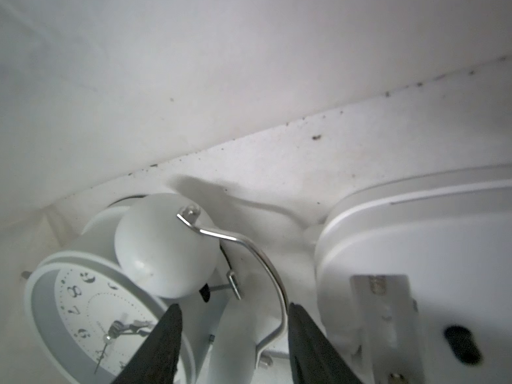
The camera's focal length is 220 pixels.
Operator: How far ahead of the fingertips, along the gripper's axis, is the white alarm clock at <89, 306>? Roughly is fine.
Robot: approx. 2 centimeters
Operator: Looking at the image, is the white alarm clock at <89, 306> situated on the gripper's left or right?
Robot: left
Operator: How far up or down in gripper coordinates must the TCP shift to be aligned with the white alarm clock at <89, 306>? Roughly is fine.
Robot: 3 centimeters down
